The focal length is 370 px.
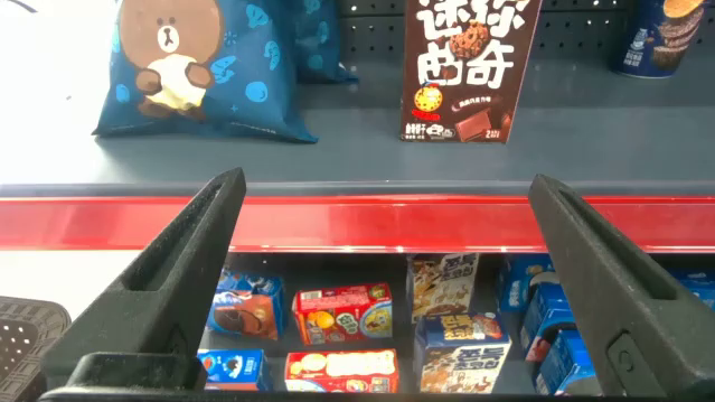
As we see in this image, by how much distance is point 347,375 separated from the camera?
18.08 inches

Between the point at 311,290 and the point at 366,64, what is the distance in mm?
337

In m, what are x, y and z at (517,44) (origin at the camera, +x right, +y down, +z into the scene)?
(0.110, -0.108, 0.254)

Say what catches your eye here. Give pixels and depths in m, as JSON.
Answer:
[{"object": "bag", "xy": [201, 61], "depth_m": 0.271}]

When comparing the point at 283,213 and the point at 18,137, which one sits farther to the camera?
the point at 18,137

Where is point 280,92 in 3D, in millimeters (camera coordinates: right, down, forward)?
(-60, -85, 287)

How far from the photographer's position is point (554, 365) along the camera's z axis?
0.47 meters

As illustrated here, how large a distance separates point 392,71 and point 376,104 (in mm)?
104

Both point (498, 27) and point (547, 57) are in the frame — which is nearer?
point (498, 27)

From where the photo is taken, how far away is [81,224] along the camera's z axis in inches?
10.26

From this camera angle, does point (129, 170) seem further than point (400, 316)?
No

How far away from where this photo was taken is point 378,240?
253mm

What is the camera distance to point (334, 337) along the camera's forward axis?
1.826 ft

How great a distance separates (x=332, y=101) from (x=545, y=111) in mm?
207

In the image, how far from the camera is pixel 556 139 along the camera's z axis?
30.4 cm

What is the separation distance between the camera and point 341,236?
0.833 feet

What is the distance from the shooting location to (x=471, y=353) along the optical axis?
1.413 ft

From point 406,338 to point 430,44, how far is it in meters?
0.43
